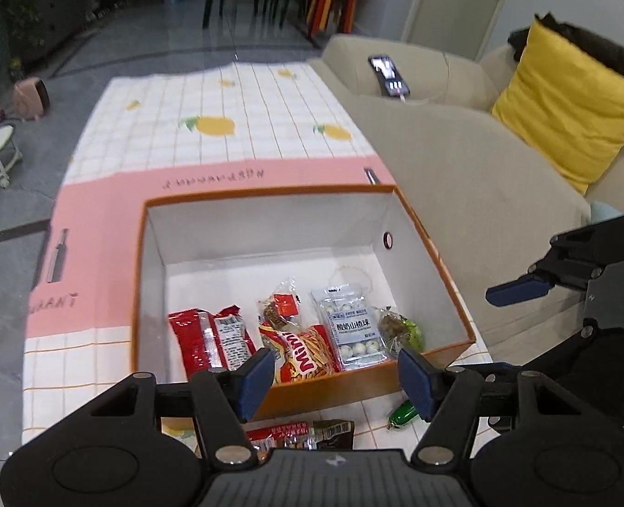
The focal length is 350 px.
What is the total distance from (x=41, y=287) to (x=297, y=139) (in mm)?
514

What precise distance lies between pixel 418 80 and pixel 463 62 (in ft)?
1.084

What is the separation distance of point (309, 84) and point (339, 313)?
2.267ft

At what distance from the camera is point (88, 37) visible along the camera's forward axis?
2.325 meters

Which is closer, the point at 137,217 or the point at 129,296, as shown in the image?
the point at 129,296

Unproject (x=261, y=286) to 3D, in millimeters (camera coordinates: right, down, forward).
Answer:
(-63, 40, 422)

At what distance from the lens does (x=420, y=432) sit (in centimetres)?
32.8

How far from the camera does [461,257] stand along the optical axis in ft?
1.704

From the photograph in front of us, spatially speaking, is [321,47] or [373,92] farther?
[321,47]

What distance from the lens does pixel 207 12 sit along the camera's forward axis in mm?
2462

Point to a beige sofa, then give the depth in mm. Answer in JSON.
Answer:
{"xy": [427, 150], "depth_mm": 703}

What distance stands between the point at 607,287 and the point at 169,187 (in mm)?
554

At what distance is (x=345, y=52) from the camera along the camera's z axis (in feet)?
3.030

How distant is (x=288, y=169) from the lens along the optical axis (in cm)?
57.8

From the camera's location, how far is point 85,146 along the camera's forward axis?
1.859ft

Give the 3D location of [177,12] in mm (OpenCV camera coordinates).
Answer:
(-1498, -2628, 2852)

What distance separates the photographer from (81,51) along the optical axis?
2.069 meters

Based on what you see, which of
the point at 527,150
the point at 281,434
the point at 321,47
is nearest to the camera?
the point at 281,434
